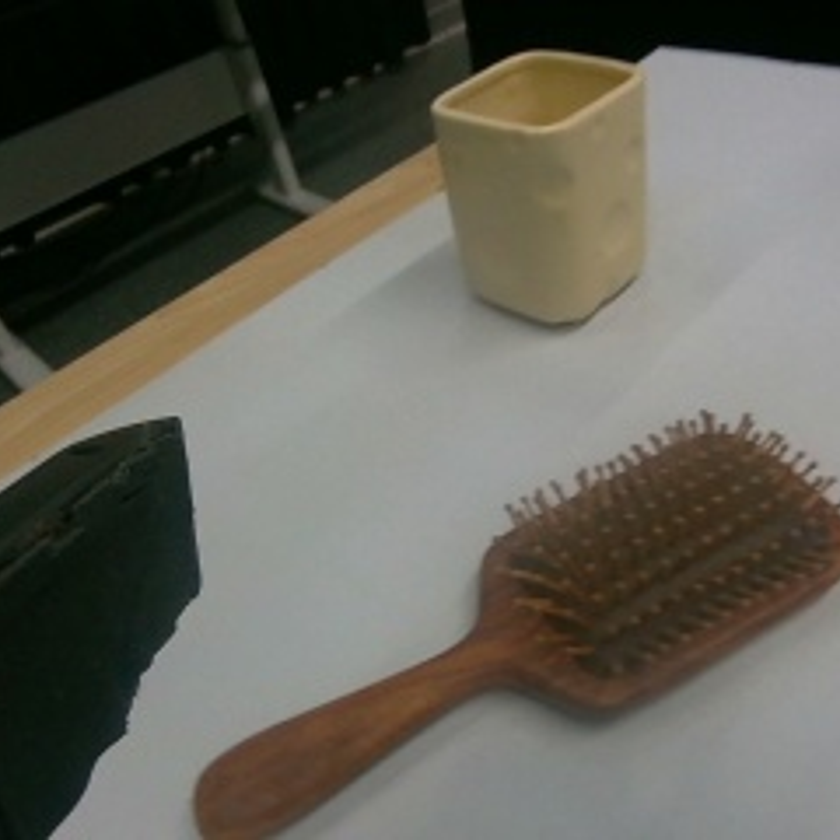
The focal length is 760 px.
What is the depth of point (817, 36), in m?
0.71
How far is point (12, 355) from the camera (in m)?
1.54
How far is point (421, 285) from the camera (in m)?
0.45
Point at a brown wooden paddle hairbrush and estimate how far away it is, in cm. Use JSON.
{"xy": [642, 568], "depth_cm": 26.2}
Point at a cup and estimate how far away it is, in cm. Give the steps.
Pixel: (530, 222)
Endpoints: (535, 53), (546, 322)
Span in the image = √((546 - 535)² + (322 - 53)²) = 269 px
Actual span ≈ 13.7 cm
Depth = focal length · actual span / span in the image = 760 · 13.7 / 269 = 38.7 cm
